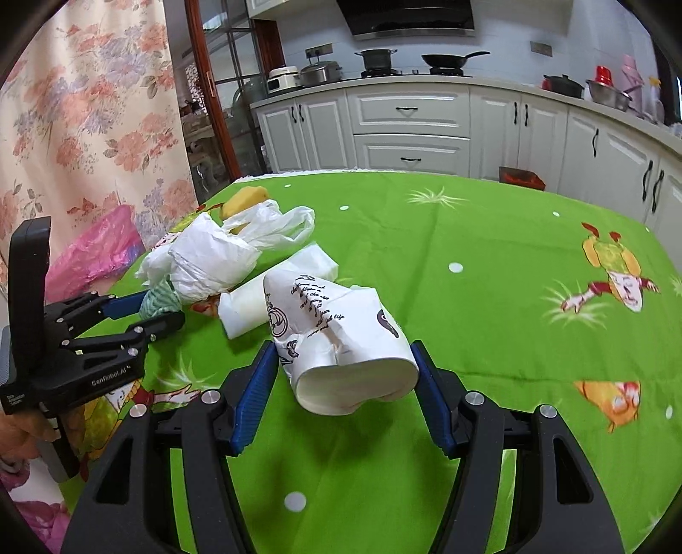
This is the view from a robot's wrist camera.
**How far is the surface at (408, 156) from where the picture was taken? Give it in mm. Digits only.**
1453

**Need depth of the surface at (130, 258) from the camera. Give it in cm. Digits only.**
32.5

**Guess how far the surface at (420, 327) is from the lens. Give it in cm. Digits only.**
16.5

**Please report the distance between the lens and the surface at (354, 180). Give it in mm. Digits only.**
368

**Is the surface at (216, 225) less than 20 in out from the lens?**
yep

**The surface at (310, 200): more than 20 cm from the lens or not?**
yep

